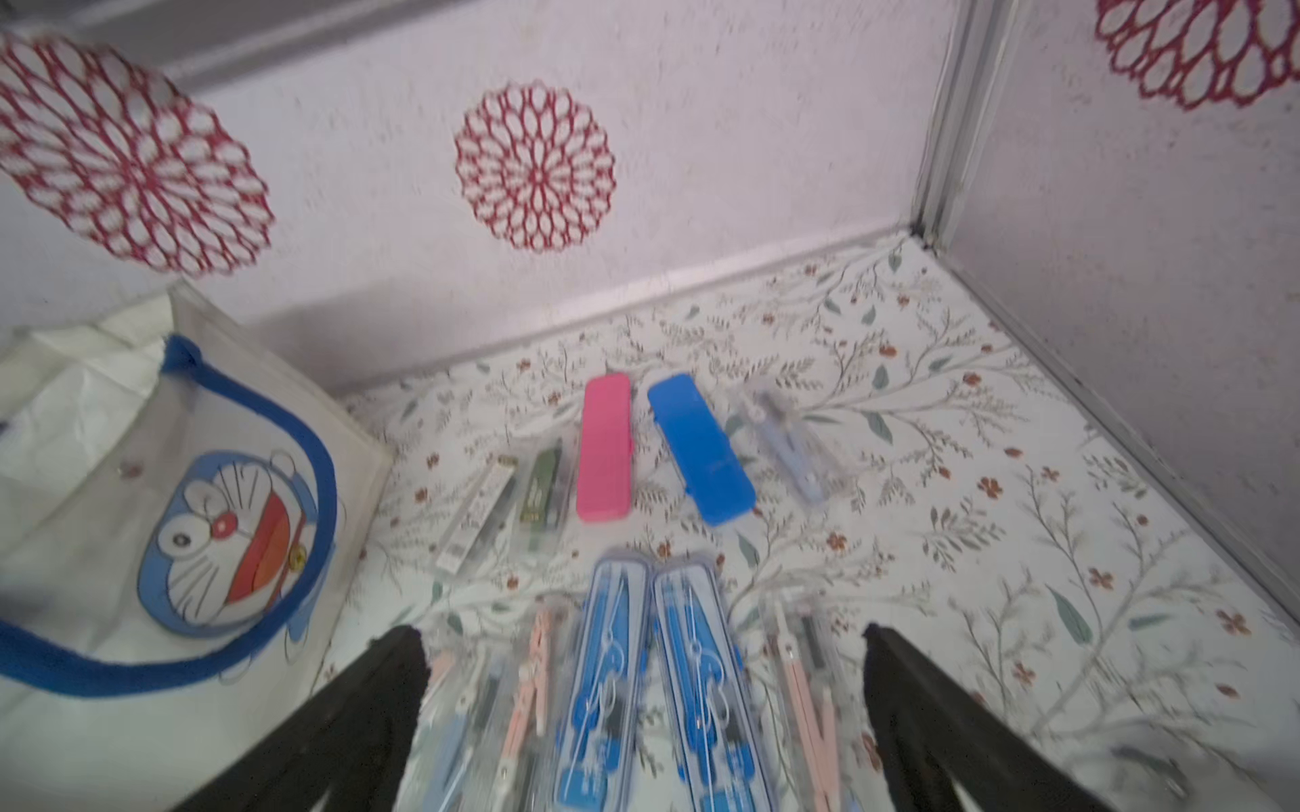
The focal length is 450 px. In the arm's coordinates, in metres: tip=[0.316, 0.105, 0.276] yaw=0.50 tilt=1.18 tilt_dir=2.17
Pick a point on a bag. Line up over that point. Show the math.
Bag: pixel (191, 480)
Spot straight below the gripper: (744, 763)
Gap right in the image ≈ -0.335 m
Gap up in the image ≈ 0.134 m
Image right, in the arm's axes = (cos(yaw), sin(yaw)) = (cos(0.50), sin(0.50)) = (0.878, 0.479)
Image up, in the arm's axes = (-sin(yaw), cos(yaw)) = (-0.479, 0.878)
Move = gap right * image right + gap up * image up = -0.335 * (0.878, 0.479) + 0.134 * (-0.479, 0.878) = (-0.358, -0.043) m
Goal = tip + move = (0.316, 0.105) + (-0.358, -0.043) = (-0.042, 0.062) m
Distance to move = sqrt((-0.358)^2 + (-0.043)^2) = 0.361 m
Lined up already (within 0.02 m)? 0.361 >= 0.02, so no
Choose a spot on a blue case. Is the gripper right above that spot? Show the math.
Blue case: pixel (720, 486)
Spot straight below the gripper: (744, 763)
Gap right in the image ≈ 0.003 m
Gap up in the image ≈ 0.182 m
Image right, in the arm's axes = (cos(yaw), sin(yaw)) = (cos(0.50), sin(0.50)) = (0.878, 0.479)
Image up, in the arm's axes = (-sin(yaw), cos(yaw)) = (-0.479, 0.878)
Move = gap right * image right + gap up * image up = 0.003 * (0.878, 0.479) + 0.182 * (-0.479, 0.878) = (-0.085, 0.161) m
Goal = tip + move = (0.316, 0.105) + (-0.085, 0.161) = (0.231, 0.266) m
Distance to move = sqrt((-0.085)^2 + 0.161^2) = 0.182 m
Lined up (within 0.02 m)? 0.182 >= 0.02, so no
